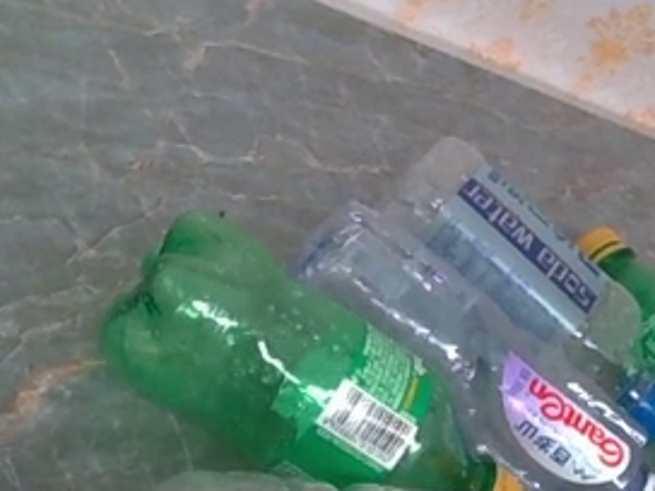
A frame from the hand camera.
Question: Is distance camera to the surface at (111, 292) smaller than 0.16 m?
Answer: No.

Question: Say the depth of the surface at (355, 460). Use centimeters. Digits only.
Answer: 30.1

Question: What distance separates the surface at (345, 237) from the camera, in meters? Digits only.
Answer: 0.360

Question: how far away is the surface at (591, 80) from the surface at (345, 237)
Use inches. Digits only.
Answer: 14.6

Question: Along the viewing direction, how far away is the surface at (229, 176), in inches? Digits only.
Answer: 16.6

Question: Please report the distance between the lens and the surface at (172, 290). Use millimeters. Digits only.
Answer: 295

